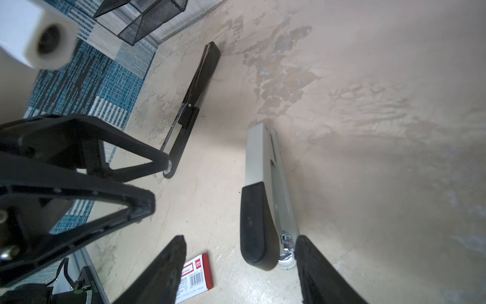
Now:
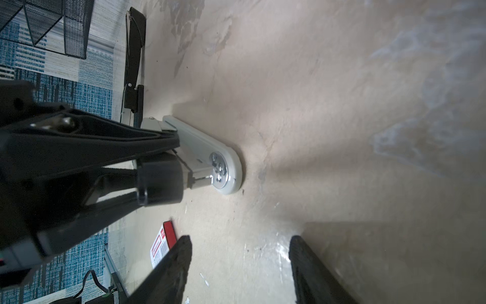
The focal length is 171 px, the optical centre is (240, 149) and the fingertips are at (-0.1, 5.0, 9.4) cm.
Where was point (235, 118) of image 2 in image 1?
[315, 208]
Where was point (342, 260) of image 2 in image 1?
out of view
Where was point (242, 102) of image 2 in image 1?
[328, 199]
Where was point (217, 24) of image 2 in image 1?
[313, 122]
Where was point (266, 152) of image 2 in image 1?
[344, 251]
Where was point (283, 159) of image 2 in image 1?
[360, 265]
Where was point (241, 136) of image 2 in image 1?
[319, 225]
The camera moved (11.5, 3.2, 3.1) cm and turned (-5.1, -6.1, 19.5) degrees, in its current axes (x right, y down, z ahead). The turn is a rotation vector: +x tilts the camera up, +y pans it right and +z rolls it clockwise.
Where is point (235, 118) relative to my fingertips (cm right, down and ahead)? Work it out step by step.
In image 1: (315, 208)
Lens distortion: small
Corrected for the turn = (315, 208) rotated by (5.1, 6.1, -19.5) degrees = (350, 162)
Disparity in x = 350 − 235 = 115 px
Pixels from centre = 350 − 240 = 110 px
Depth = (focal length × move right − pixels from centre × move ahead) ÷ disparity = (171 × 11.5 − 110 × 3.1) ÷ 115 = (1966.5 − 341) ÷ 115 = 1625.5 ÷ 115 = 14.1 cm
Right of the camera ≈ -0.4 cm
Down from the camera ≈ -2.4 cm
Offset = (right, down, depth) − fingertips = (-0.4, -2.4, 14.1) − (-0.1, 5.0, 9.4) = (-0.3, -7.4, 4.7) cm
Would the fingertips close on that exact spot? no
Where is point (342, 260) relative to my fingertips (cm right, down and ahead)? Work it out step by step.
In image 1: out of view, so can't triangulate
Depth by eye ≈ 8.3 cm
Right of the camera ≈ 5.0 cm
Down from the camera ≈ 5.1 cm
Offset = (right, down, depth) − fingertips = (5.0, 5.1, 8.3) − (-0.1, 5.0, 9.4) = (5.1, 0.1, -1.1) cm
Would the fingertips close on that exact spot? no
